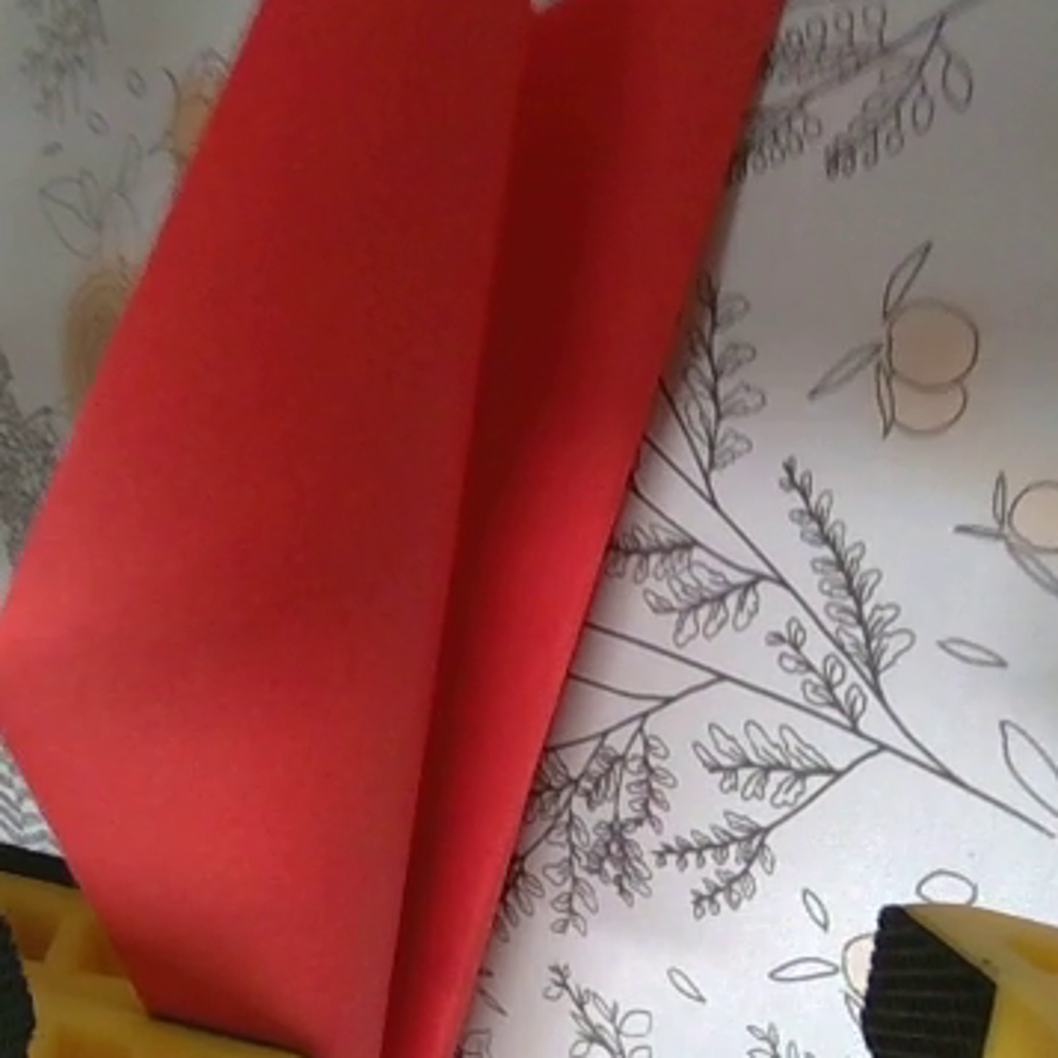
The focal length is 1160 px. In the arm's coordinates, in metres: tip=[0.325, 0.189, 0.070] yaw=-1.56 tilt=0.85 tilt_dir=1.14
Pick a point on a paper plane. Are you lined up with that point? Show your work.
Paper plane: pixel (368, 526)
Going straight down, the gripper lands at: (805, 788)
Error right in the picture ≈ -0.026 m
Error up in the picture ≈ 0.032 m
Picture right, in the arm's axes = (cos(yaw), sin(yaw)) = (cos(-1.56), sin(-1.56)) = (0.011, -1.000)
Picture up, in the arm's axes = (-sin(yaw), cos(yaw)) = (1.000, 0.011)
Move = error right * picture right + error up * picture up = -0.026 * (0.011, -1.000) + 0.032 * (1.000, 0.011) = (0.032, 0.026) m
Target = tip + move = (0.325, 0.189) + (0.032, 0.026) = (0.357, 0.215) m
Length of the move = sqrt(0.032^2 + 0.026^2) = 0.041 m
Lined up (within 0.02 m)? 0.041 >= 0.02, so no
